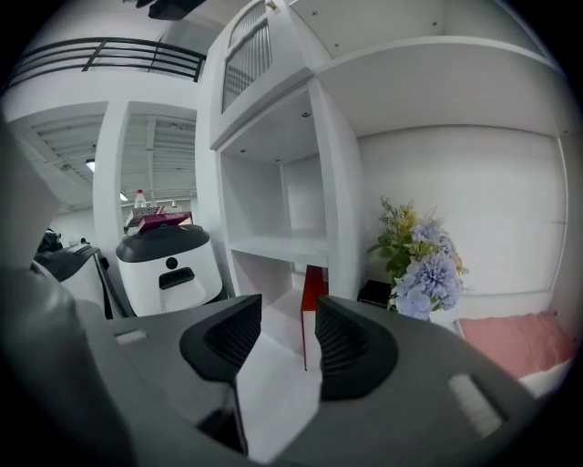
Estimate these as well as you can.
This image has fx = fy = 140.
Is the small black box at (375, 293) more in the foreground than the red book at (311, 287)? No.
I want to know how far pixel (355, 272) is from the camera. 234 mm.
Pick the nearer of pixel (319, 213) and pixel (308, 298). Pixel (308, 298).
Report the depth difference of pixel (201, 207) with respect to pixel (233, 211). 780 mm.
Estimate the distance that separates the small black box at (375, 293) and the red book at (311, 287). 181 mm.
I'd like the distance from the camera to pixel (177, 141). 1715 mm.
